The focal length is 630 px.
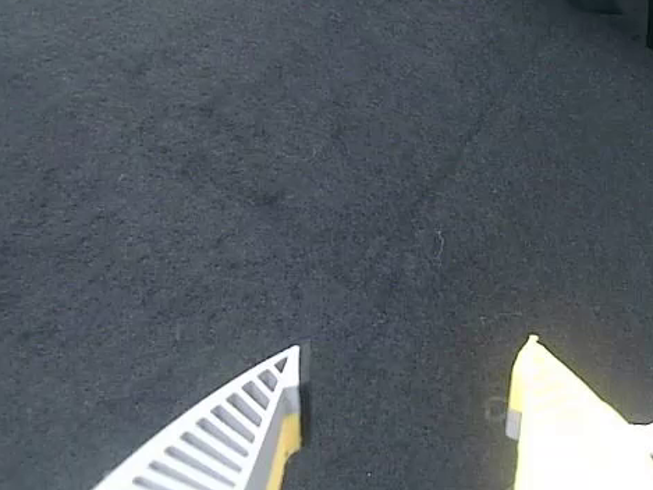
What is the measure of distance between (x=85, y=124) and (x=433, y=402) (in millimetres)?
179

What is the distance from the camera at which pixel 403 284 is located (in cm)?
25.9

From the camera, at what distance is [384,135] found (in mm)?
299

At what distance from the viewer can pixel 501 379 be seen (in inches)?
9.70

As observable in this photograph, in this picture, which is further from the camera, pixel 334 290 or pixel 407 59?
pixel 407 59

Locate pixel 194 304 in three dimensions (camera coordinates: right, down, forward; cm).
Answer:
(-4.9, 2.2, 23.4)

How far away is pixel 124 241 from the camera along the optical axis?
241 millimetres

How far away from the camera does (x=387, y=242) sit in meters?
0.268

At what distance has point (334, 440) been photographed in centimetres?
21.9

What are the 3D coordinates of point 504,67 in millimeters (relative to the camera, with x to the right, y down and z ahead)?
(97, -97, 346)

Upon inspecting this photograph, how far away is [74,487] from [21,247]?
8.8cm

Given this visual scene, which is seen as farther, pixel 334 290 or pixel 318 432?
pixel 334 290

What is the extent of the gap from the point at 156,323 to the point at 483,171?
0.167m

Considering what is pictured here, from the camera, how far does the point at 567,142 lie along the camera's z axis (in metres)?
0.326

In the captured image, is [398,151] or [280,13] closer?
[398,151]

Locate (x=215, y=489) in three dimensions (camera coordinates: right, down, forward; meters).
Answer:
(-0.015, 0.033, 0.087)

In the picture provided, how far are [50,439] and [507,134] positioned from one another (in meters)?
0.243

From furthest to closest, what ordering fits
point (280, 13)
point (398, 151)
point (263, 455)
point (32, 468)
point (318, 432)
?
point (280, 13) > point (398, 151) > point (318, 432) > point (32, 468) > point (263, 455)

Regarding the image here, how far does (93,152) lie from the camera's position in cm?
25.8

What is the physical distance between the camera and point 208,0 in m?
0.318

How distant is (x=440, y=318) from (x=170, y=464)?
177 millimetres

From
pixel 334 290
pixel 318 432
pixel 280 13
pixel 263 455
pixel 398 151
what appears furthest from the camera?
pixel 280 13

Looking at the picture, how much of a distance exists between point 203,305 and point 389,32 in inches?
7.40
